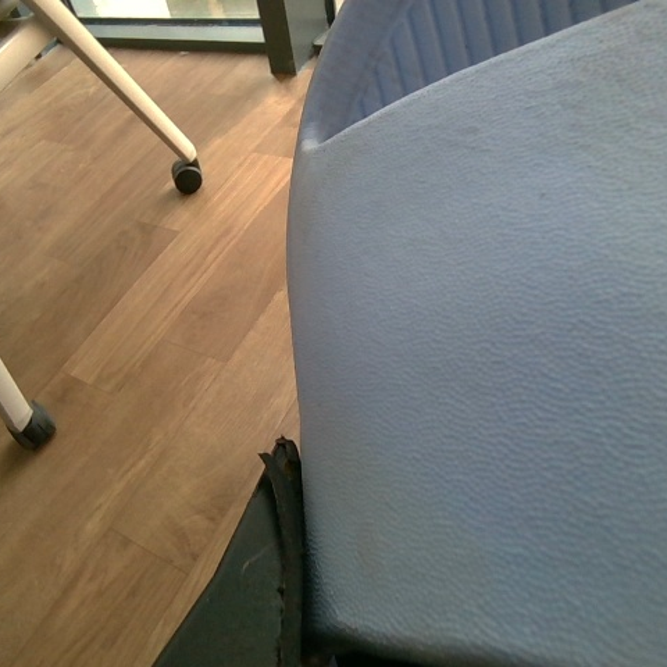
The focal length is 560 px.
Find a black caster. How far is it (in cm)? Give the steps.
Pixel: (39, 431)
Edge pixels: (23, 445), (47, 413)
Size in pixels = √((47 − 23)² + (445 − 413)²) = 40 px
Real size ≈ 4.8 cm
Depth = focal length × real size / size in pixels = 560 × 4.8 / 40 = 67.2 cm
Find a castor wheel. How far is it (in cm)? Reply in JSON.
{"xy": [188, 173], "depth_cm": 96.4}
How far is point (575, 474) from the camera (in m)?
0.063
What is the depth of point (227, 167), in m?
1.025
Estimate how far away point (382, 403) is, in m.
0.068
